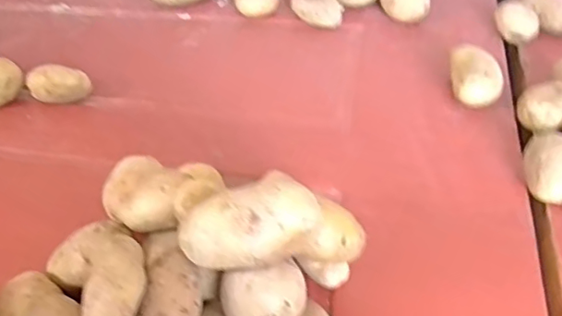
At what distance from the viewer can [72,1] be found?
2.652ft

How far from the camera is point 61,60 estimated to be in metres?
0.700

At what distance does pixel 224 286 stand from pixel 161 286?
4.7cm

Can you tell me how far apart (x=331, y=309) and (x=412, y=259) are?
92mm

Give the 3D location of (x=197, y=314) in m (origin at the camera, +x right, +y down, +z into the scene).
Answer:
(-0.058, 0.109, 0.390)

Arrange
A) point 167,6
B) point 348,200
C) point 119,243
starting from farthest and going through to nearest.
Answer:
point 167,6 > point 348,200 > point 119,243

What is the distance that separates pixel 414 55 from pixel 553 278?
1.012ft

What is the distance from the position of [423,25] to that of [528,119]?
0.200 metres

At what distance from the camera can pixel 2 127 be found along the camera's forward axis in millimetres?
614

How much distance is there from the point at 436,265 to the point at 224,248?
0.228 m

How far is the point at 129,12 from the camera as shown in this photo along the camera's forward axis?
0.780 meters

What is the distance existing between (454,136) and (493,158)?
4.5cm

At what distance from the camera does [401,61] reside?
2.328ft

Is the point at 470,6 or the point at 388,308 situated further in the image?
the point at 470,6

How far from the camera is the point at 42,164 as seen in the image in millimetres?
585

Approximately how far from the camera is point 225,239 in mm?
372

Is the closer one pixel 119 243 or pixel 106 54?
pixel 119 243

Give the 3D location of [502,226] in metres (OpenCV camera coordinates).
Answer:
(0.198, 0.063, 0.538)

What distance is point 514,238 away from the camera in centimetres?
52.9

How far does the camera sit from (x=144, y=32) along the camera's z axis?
748 mm

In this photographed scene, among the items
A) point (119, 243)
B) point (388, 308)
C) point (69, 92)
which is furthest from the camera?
point (69, 92)

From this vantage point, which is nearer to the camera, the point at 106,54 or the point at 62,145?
the point at 62,145

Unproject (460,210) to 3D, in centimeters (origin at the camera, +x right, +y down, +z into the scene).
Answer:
(16.6, 4.9, 55.4)
